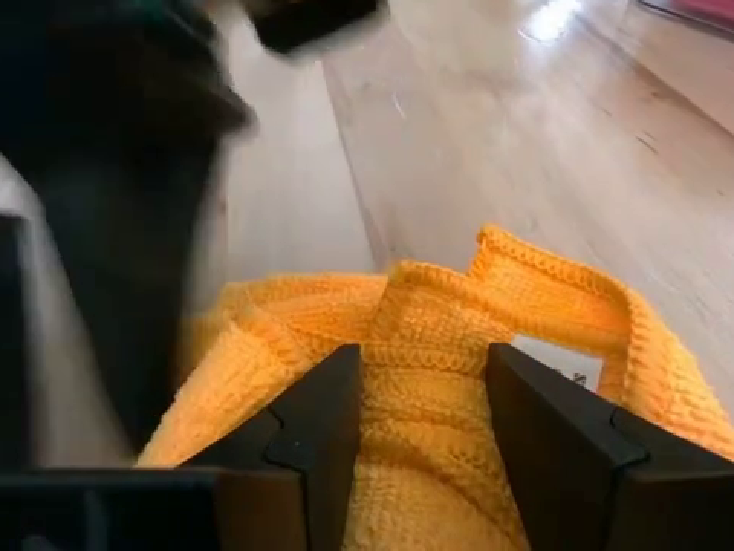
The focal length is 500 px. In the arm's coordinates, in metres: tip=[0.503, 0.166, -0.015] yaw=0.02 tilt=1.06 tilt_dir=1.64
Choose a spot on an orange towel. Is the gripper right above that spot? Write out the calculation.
Orange towel: at (424, 316)
Going straight down, the gripper lands at: (431, 362)
Offset right in the picture ≈ -0.001 m
Offset up in the picture ≈ 0.009 m
Picture right, in the arm's axes = (cos(yaw), sin(yaw)) = (cos(0.02), sin(0.02)) = (1.000, 0.020)
Picture up, in the arm's axes = (-sin(yaw), cos(yaw)) = (-0.020, 1.000)
Move = offset right * picture right + offset up * picture up = -0.001 * (1.000, 0.020) + 0.009 * (-0.020, 1.000) = (-0.001, 0.009) m
Goal = tip + move = (0.503, 0.166) + (-0.001, 0.009) = (0.502, 0.175) m
Length of the move = sqrt((-0.001)^2 + 0.009^2) = 0.009 m
Lined up (within 0.02 m)? 0.009 < 0.02, so yes
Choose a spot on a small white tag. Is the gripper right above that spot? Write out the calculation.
Small white tag: at (580, 366)
Going straight down, the gripper lands at: (431, 362)
Offset right in the picture ≈ 0.030 m
Offset up in the picture ≈ -0.005 m
Picture right, in the arm's axes = (cos(yaw), sin(yaw)) = (cos(0.02), sin(0.02)) = (1.000, 0.020)
Picture up, in the arm's axes = (-sin(yaw), cos(yaw)) = (-0.020, 1.000)
Move = offset right * picture right + offset up * picture up = 0.030 * (1.000, 0.020) + (-0.005) * (-0.020, 1.000) = (0.030, -0.004) m
Goal = tip + move = (0.503, 0.166) + (0.030, -0.004) = (0.533, 0.162) m
Length of the move = sqrt(0.030^2 + (-0.004)^2) = 0.030 m
Lined up (within 0.02 m)? 0.030 >= 0.02, so no
